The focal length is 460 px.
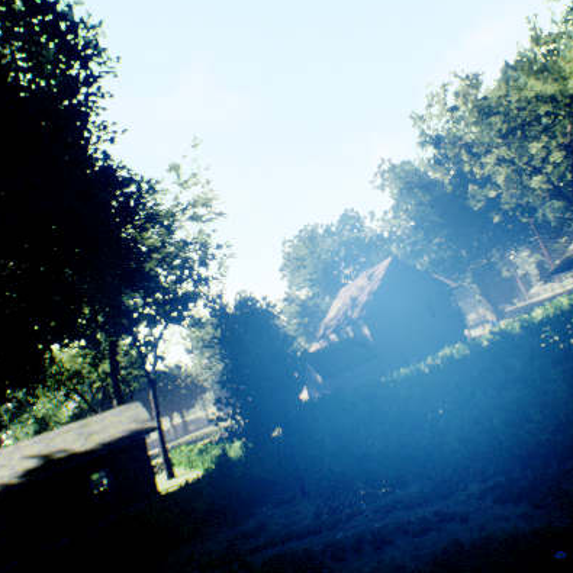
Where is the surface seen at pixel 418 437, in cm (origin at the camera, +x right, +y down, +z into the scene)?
(364, 406, 1271)

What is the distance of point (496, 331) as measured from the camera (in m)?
30.0

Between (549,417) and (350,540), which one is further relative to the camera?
(549,417)

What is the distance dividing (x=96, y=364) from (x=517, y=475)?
3766cm

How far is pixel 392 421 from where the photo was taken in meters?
14.1

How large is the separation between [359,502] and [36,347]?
68.3 ft

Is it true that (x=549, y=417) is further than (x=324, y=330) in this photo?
No

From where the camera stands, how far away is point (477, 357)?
2802 centimetres

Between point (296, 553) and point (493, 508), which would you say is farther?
point (296, 553)

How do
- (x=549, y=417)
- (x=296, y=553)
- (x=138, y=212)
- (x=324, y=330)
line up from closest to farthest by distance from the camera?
(x=296, y=553) < (x=549, y=417) < (x=138, y=212) < (x=324, y=330)

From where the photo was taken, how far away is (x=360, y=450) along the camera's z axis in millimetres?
15774

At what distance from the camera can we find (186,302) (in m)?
45.6

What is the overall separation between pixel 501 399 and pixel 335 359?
30.0 metres

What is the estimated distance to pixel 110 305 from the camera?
24.7 metres

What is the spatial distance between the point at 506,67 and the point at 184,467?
65.9 meters

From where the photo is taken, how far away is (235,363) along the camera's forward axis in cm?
2016

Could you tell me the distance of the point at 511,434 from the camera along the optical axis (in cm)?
953

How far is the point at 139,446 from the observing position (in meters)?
29.5

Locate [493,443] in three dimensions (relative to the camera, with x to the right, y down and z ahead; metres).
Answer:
(4.70, 3.51, 10.31)

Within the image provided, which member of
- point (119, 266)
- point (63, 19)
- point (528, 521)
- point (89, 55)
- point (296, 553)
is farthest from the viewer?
point (119, 266)

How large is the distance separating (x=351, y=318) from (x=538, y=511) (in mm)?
38353

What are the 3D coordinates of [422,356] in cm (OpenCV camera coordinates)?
(1245, 622, 4148)

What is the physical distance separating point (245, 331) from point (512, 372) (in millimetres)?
13189
